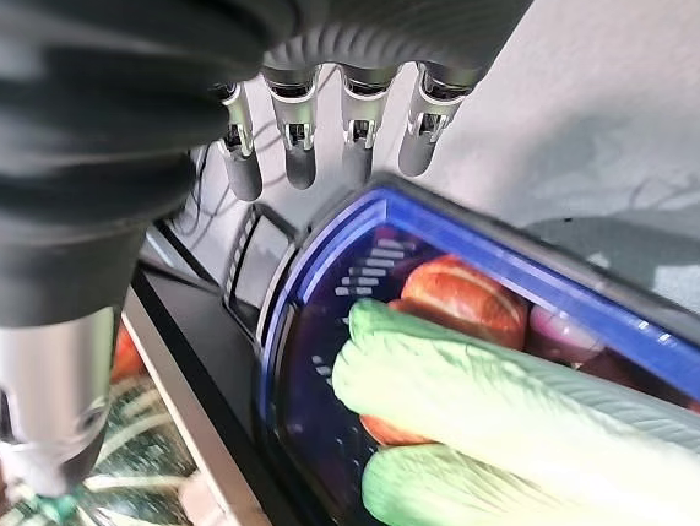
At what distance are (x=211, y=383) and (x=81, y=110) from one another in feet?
1.392

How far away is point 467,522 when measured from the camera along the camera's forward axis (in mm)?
314

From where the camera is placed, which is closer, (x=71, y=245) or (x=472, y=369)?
(x=71, y=245)

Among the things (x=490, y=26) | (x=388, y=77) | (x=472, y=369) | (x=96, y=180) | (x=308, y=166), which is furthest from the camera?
(x=472, y=369)

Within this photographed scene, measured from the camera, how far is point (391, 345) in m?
0.303

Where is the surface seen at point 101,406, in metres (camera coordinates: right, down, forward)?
(-0.046, 0.027, 0.068)

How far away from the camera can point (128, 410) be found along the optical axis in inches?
14.87

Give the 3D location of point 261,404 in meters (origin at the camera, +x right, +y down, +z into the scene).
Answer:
(-0.095, 0.152, 0.407)

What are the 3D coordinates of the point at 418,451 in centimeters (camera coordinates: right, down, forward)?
(5.9, 16.3, 33.5)

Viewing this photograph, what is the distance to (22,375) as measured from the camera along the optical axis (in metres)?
0.051

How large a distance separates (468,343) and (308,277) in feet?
0.559

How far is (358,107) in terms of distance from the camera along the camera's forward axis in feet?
0.502

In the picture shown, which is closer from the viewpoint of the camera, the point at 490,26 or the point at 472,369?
the point at 490,26

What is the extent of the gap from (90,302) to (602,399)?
0.981 ft

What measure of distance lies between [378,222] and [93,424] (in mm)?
308

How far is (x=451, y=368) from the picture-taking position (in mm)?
284

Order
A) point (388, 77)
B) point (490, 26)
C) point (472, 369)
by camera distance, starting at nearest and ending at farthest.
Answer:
point (490, 26)
point (388, 77)
point (472, 369)

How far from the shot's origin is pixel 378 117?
0.531ft

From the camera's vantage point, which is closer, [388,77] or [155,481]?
[388,77]

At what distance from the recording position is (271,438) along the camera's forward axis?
393 mm

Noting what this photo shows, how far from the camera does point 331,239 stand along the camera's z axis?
374 millimetres

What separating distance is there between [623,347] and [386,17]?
275 mm

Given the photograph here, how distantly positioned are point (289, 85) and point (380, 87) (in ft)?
0.110
